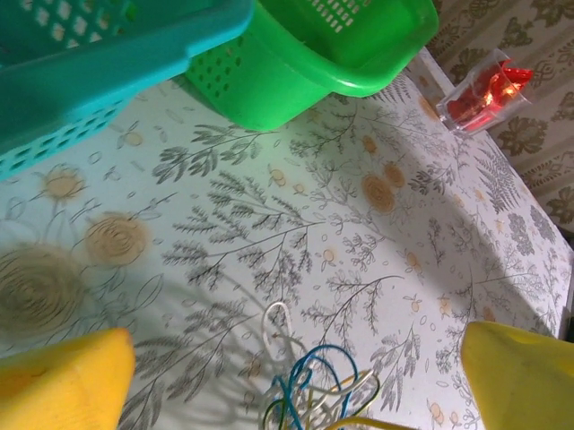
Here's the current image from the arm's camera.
### Which object has the greater depth, the red cup at [484, 90] or the worktop at [359, 206]?
The red cup.

### The point at [545, 246] is less than 250 mm from camera, true? Write 1 for yes and 0 for no.
0

### Work out how far the red cup at [484, 90] is from the point at [271, 334].
396 mm.

### What distance is there between the worktop at [359, 206] and the point at [115, 161]?
186 mm.

### how far away is the point at [489, 142] from the camera in this shot
533 mm.

### Could you check which is nearer to the camera, the point at [271, 334] or the point at [308, 234]?
The point at [271, 334].

### Along the viewing direction, how far away is the point at [258, 102]?
221 mm.

